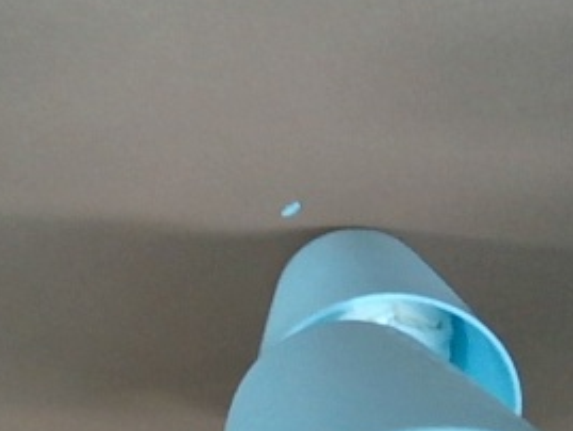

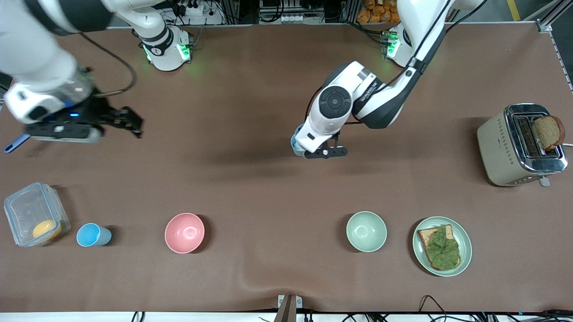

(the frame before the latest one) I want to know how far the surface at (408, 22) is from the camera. approx. 27.5 centimetres
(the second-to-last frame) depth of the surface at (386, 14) approx. 27.4 centimetres
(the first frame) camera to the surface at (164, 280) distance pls approx. 30.1 centimetres
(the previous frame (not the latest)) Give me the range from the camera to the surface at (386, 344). approx. 18.7 centimetres
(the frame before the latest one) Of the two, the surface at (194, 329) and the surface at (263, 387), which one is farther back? the surface at (194, 329)
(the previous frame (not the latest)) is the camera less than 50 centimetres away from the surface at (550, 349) yes
